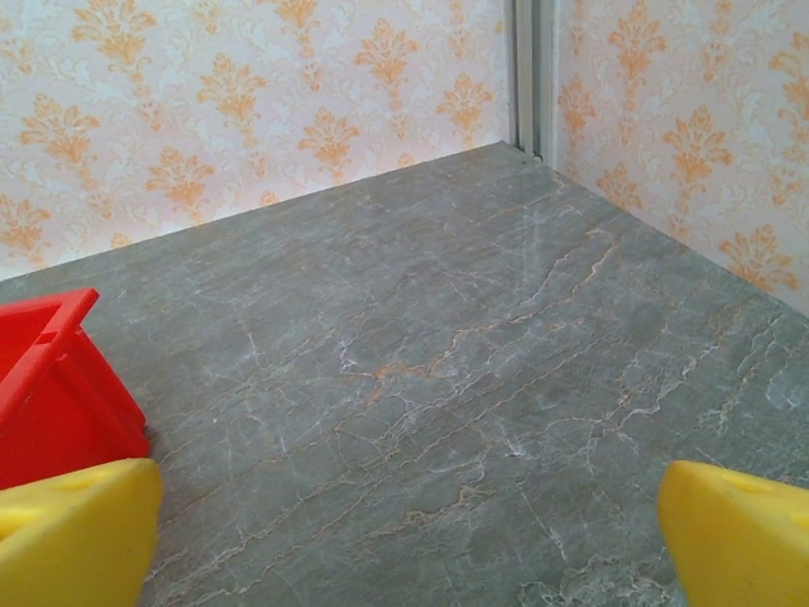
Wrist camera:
For the fingertips to be even with the tray at (51,380), the arm must advance 8.1 centimetres.
Seen from the wrist camera, the tray at (51,380) is offset from the fingertips by 13.3 centimetres left.
